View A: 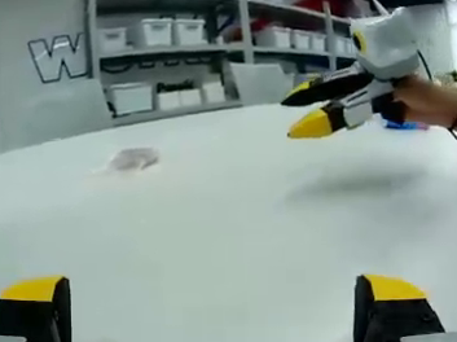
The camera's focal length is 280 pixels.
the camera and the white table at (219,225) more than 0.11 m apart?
yes

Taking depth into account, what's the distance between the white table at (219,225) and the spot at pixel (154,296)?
about 0.10 m

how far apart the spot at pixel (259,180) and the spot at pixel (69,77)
about 2.72 m

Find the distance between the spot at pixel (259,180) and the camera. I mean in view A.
about 0.36 m

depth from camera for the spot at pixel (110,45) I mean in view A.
about 2.07 m

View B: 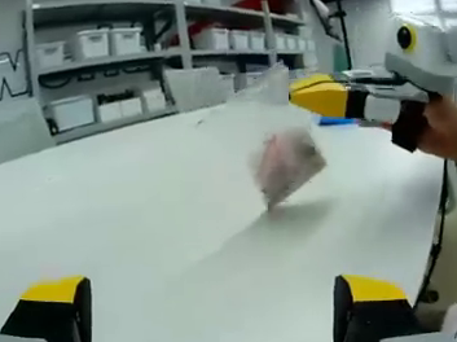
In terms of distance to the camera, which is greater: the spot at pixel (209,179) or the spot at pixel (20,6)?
the spot at pixel (20,6)

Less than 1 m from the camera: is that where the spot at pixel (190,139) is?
yes

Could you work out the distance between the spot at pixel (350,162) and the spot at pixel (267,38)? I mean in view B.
about 3.80 m

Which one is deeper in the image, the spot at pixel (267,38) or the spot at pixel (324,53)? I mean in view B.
the spot at pixel (324,53)

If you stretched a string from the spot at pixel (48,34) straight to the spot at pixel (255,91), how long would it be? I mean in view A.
about 2.17 m

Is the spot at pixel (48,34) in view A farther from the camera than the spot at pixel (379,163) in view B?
yes

